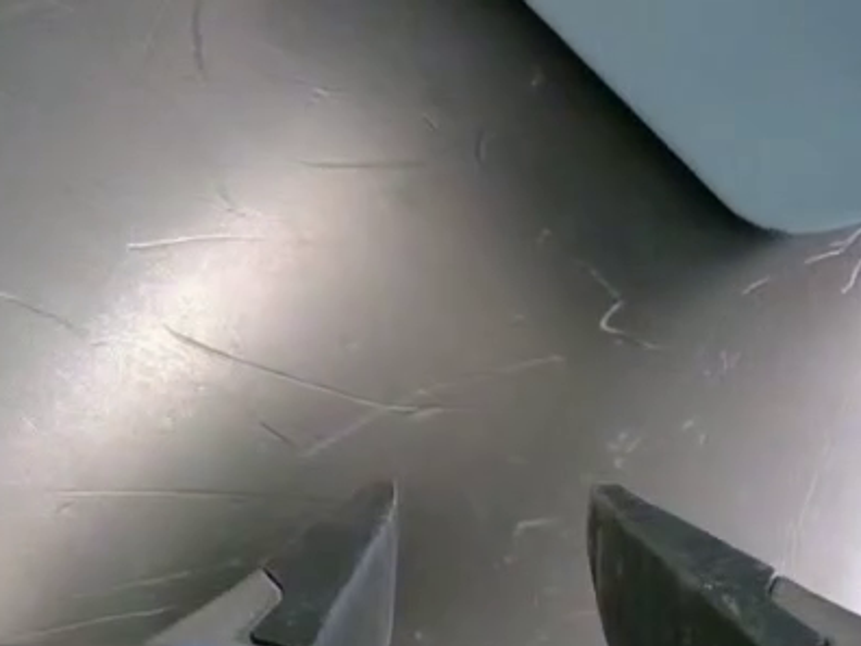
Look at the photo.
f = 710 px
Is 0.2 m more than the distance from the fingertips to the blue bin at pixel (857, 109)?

yes

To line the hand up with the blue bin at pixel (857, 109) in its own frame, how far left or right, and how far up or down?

0.069 m right and 0.061 m up

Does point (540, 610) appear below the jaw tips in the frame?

yes

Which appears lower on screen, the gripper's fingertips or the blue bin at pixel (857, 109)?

the gripper's fingertips

